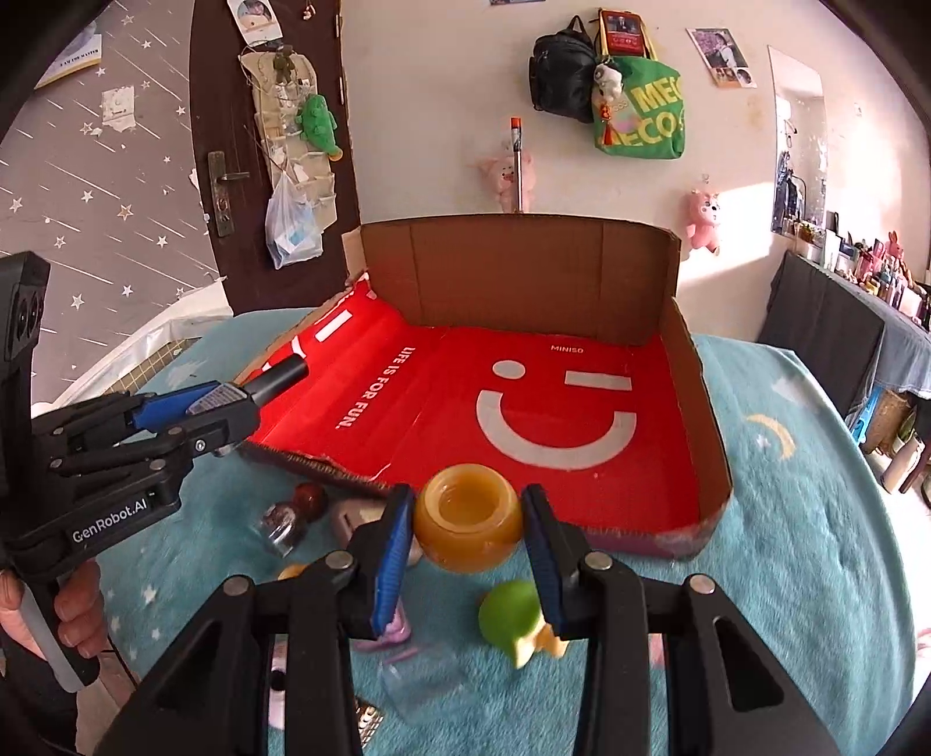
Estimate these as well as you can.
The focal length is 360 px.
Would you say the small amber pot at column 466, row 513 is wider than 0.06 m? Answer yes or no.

No

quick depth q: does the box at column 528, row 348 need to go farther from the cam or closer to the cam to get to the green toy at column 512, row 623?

Closer

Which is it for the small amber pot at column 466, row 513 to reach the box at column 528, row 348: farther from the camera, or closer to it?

Farther

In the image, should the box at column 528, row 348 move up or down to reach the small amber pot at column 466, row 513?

Down

